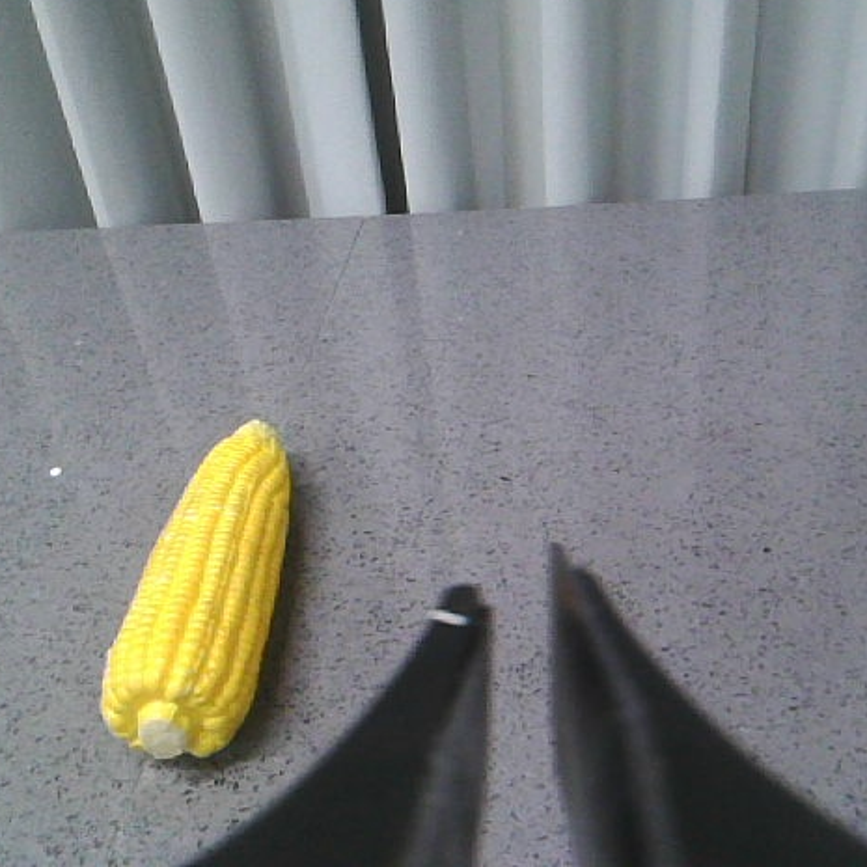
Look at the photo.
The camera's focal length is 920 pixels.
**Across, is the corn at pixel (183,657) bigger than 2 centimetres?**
Yes.

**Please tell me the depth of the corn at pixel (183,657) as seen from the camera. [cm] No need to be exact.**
30

